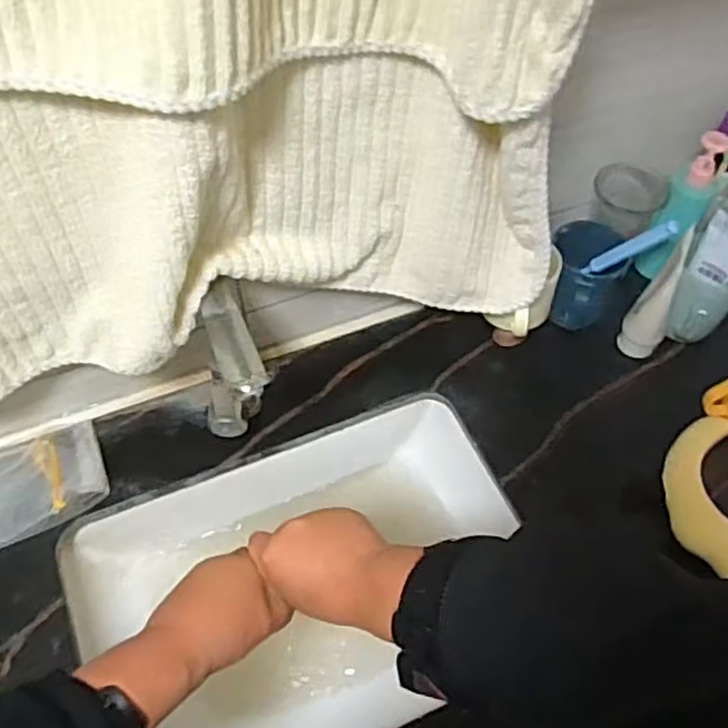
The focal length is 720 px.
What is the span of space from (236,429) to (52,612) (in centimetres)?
23.3

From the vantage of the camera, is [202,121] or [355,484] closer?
[202,121]

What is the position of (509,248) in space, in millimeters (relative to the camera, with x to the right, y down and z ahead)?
(146, -114, 724)

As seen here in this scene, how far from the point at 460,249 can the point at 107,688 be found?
474 mm

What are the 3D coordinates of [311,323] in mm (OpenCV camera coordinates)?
(-59, -45, 823)

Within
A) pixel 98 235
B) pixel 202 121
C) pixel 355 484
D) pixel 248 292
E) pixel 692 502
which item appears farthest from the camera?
pixel 355 484

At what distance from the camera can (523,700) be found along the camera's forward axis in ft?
2.02

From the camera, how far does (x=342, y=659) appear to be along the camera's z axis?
73.9 centimetres

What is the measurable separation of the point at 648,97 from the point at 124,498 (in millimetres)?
726

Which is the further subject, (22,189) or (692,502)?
(692,502)

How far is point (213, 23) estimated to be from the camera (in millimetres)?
428

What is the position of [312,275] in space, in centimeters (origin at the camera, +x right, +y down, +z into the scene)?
(-4.9, -8.3, 69.4)

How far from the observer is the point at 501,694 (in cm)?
61.6

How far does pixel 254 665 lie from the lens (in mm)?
725

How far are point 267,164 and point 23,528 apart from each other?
1.353 ft

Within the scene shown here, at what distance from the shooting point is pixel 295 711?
711mm

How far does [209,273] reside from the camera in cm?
62.0

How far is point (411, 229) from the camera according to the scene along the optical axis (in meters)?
0.70

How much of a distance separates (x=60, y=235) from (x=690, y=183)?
2.086 feet

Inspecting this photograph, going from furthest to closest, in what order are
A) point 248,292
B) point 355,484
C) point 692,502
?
point 355,484, point 248,292, point 692,502

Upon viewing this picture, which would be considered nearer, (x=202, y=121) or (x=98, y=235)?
(x=202, y=121)

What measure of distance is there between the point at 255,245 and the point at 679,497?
1.546 feet

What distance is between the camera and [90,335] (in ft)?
2.15
